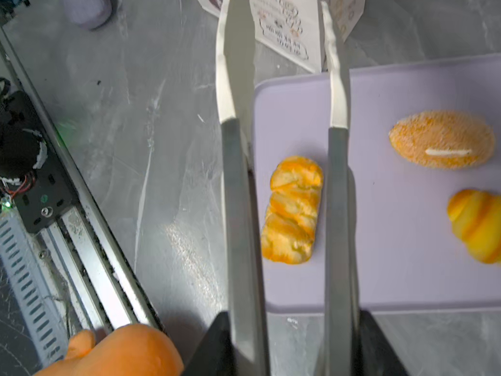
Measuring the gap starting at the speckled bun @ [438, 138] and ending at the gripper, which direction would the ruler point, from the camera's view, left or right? left
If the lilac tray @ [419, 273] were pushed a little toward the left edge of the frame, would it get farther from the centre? no
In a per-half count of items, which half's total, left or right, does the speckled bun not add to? left
